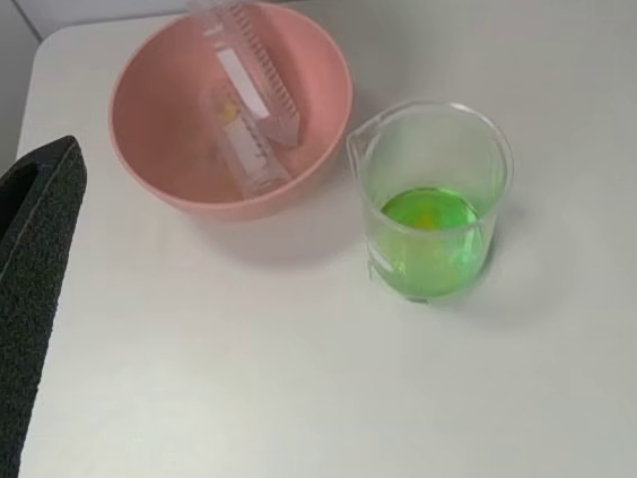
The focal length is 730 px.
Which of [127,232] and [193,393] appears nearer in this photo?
[193,393]

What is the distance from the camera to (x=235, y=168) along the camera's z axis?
0.497 m

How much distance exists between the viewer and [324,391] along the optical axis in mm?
448

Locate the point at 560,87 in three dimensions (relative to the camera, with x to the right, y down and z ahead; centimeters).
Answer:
(17.2, -10.8, 51.0)

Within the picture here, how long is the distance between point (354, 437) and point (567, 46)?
314 mm

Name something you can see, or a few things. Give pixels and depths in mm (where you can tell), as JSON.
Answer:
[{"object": "beaker", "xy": [432, 200]}, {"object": "pink bowl", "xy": [144, 153], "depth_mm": 470}]

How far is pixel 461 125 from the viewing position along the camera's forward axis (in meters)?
0.395

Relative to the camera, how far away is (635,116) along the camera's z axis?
0.494 m

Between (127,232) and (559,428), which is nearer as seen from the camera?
(559,428)

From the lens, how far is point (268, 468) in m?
0.434

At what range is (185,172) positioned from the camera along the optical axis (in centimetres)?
49.5

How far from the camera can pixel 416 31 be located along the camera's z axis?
1.779ft

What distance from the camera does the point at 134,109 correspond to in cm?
46.5

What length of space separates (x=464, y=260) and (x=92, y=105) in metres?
0.311

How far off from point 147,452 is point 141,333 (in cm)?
7.5

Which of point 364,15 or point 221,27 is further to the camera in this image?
point 364,15

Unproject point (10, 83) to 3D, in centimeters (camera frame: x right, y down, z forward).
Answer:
(-27.6, -14.0, 64.0)

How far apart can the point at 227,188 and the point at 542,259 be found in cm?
21.2
